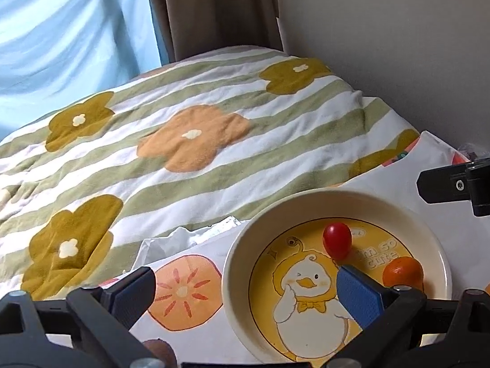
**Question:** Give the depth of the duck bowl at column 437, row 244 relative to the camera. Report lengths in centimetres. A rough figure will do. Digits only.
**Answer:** 27

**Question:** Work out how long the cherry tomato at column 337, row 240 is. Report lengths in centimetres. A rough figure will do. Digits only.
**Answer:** 4

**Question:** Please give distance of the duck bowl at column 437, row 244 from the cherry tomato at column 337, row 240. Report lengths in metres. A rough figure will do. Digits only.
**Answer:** 0.10

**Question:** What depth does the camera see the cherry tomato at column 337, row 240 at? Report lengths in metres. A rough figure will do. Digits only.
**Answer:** 0.30

